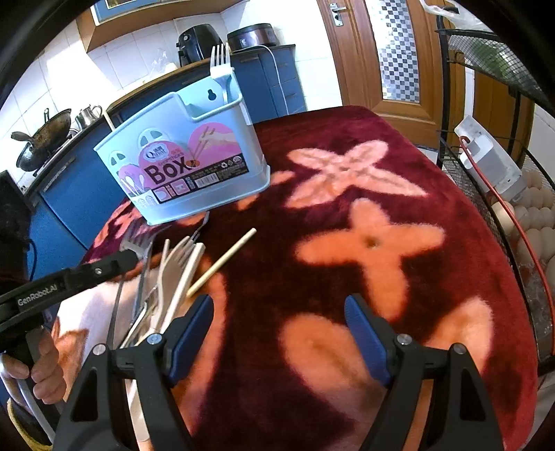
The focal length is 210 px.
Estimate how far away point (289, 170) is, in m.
0.250
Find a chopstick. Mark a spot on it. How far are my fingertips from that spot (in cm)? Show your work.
Where the fingertips would meet: pixel (279, 299), depth ≈ 12.9 cm
Chopstick: pixel (222, 260), depth ≈ 16.6 cm
Ahead = object depth − fingertip depth = 16.6 − 12.9 = 3.7 cm
Right of the fingertips ≈ -4.6 cm
Down from the fingertips ≈ -2.1 cm
Distance = √(ahead² + right² + down²) = √(3.7² + (-4.6)² + (-2.1)²) = 6.3 cm
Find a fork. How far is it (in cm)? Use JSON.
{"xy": [220, 61], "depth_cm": 17.0}
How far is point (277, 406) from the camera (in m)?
0.089
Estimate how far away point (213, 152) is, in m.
0.197
